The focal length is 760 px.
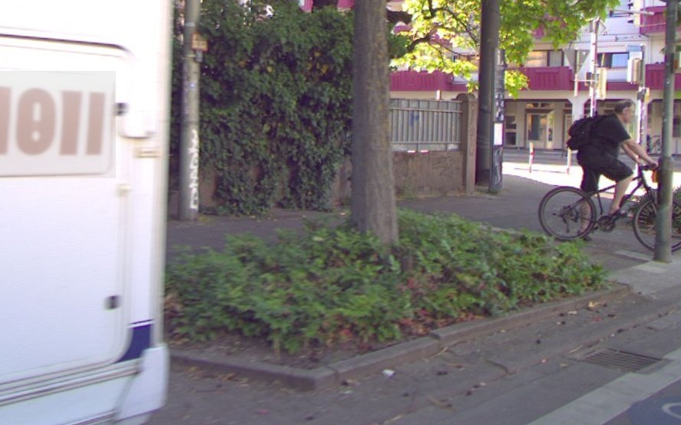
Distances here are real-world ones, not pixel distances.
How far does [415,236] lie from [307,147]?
4.43 meters

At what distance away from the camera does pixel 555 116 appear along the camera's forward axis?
49108mm

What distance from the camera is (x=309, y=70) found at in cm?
1174

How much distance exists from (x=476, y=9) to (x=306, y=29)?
1128 cm

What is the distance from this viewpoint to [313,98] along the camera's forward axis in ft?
35.3

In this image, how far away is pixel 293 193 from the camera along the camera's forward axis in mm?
11336

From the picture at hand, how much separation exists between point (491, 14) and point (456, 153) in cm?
374

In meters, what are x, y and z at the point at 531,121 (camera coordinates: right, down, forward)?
(11.86, -5.65, 49.76)

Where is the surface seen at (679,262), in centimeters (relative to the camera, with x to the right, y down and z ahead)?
(369, 49, 919)

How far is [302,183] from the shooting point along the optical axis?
11.3 meters

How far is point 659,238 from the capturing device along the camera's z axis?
32.7 ft

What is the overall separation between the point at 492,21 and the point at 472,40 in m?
3.23

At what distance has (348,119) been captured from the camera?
11976mm

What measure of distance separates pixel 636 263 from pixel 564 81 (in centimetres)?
3658

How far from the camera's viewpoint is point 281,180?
11063 millimetres

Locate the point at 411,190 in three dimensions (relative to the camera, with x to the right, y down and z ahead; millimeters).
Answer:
(1204, -387, 13630)

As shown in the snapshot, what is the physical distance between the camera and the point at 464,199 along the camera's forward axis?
1352cm

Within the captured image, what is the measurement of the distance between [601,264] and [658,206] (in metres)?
1.81
